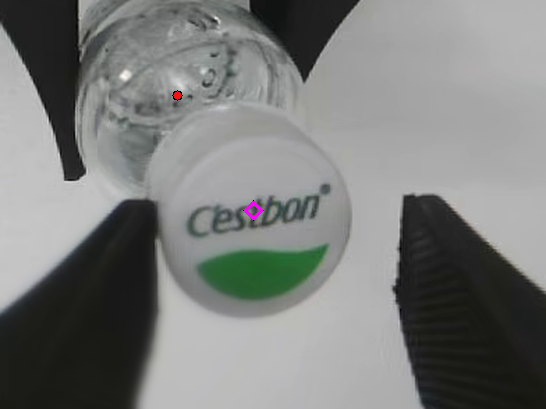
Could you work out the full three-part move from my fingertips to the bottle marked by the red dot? 2.3 centimetres to the left, 1.3 centimetres up, 3.8 centimetres forward.
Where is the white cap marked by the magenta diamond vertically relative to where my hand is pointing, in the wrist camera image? 1.7 centimetres up.
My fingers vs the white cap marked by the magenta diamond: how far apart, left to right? 0.5 centimetres to the left.
